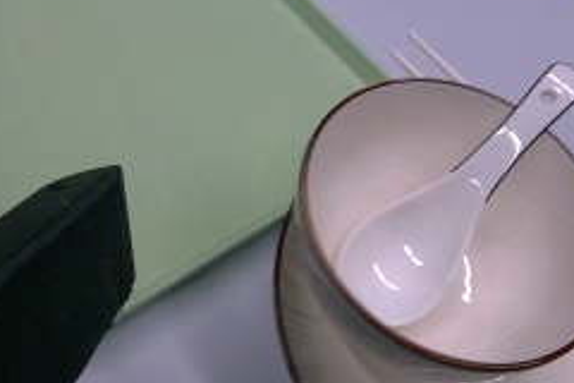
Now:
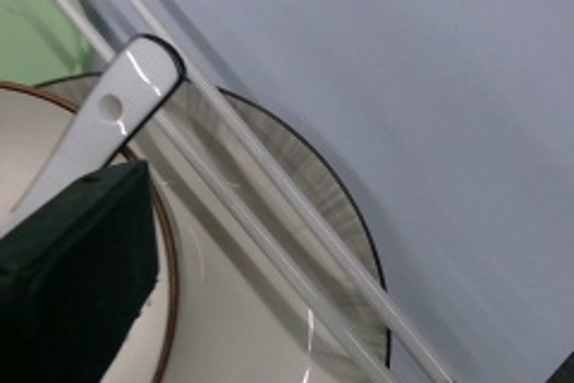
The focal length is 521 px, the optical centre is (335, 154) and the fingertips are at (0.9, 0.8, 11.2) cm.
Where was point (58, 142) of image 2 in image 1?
[503, 121]
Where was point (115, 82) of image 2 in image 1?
[550, 84]
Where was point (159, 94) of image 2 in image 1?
out of view
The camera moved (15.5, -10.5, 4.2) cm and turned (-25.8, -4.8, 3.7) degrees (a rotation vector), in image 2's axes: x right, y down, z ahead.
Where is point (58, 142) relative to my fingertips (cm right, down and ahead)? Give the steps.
Same point in image 1: (503, 121)
Lens distortion: small
Corrected for the turn = (503, 121) rotated by (25.8, 4.8, -3.7) degrees = (572, -162)
Parallax in x = 572 - 58 = 514 px
Pixels from centre = 572 - 335 = 237 px
Depth = (focal length * move right - pixels from centre * move ahead) / parallax = (521 * 15.5 - 237 * 4.2) / 514 = (8075.5 - 995.4) / 514 = 7080.1 / 514 = 13.8 cm
Right of the camera = (x - centre x) * depth / focal length = (58 - 335) * 13.8 / 521 = -7.3 cm
Down from the camera = (y - centre y) * depth / focal length = (142 - 154) * 13.8 / 521 = -0.3 cm
From the fingertips = (right, down, depth) - fingertips = (-7.3, -0.3, 13.8) - (0.9, 0.8, 11.2) = (-8.2, -1.1, 2.6) cm
Between the fingers? no
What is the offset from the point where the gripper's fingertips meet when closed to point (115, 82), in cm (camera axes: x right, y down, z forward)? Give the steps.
Same point in image 1: (550, 84)
Lens distortion: small
Corrected for the turn = (550, 84) rotated by (25.8, 4.8, -3.7) degrees = (639, -221)
Parallax in x = 639 - 115 = 524 px
Pixels from centre = 639 - 335 = 304 px
Depth = (focal length * move right - pixels from centre * move ahead) / parallax = (521 * 15.5 - 304 * 4.2) / 524 = (8075.5 - 1276.8) / 524 = 6798.7 / 524 = 13.0 cm
Right of the camera = (x - centre x) * depth / focal length = (115 - 335) * 13.0 / 521 = -5.5 cm
Down from the camera = (y - centre y) * depth / focal length = (82 - 154) * 13.0 / 521 = -1.8 cm
From the fingertips = (right, down, depth) - fingertips = (-5.5, -1.8, 13.0) - (0.9, 0.8, 11.2) = (-6.4, -2.6, 1.8) cm
Between the fingers? no
